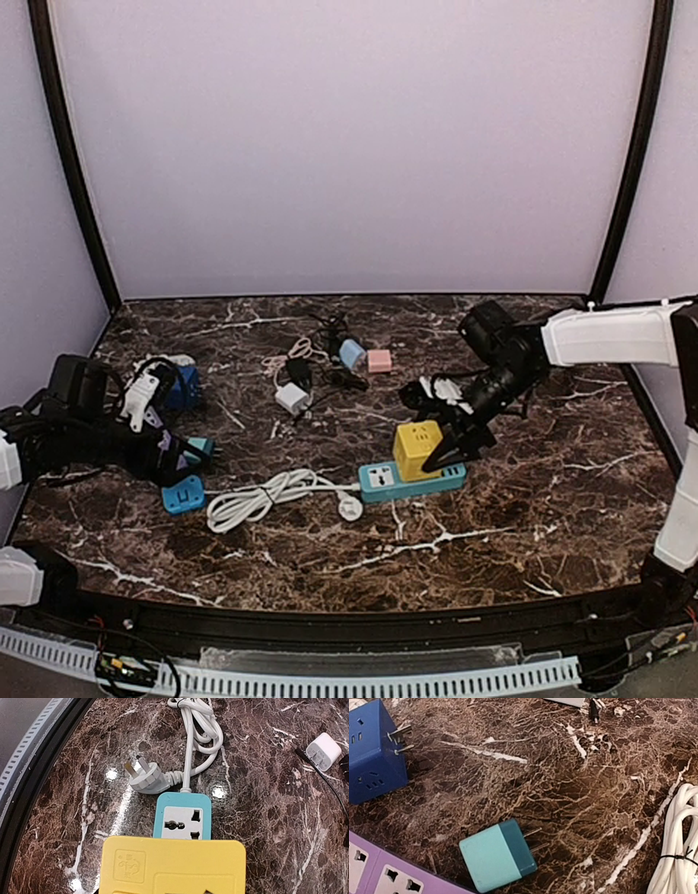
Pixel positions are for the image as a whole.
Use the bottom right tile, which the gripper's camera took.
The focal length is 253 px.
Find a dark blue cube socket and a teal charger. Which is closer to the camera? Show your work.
Dark blue cube socket: pixel (357, 749), depth ≈ 14.0 cm
Teal charger: pixel (495, 856), depth ≈ 16.4 cm
Depths: 14.0 < 16.4
Closer: dark blue cube socket
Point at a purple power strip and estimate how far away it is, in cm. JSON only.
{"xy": [390, 885], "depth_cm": 14.1}
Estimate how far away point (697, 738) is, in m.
0.271
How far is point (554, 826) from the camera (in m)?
0.206
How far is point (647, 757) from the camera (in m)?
0.245
